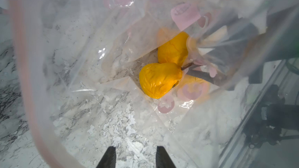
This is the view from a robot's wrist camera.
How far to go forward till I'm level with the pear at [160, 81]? 13.0 cm.
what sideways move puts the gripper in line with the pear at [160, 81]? Right 4.9 cm.
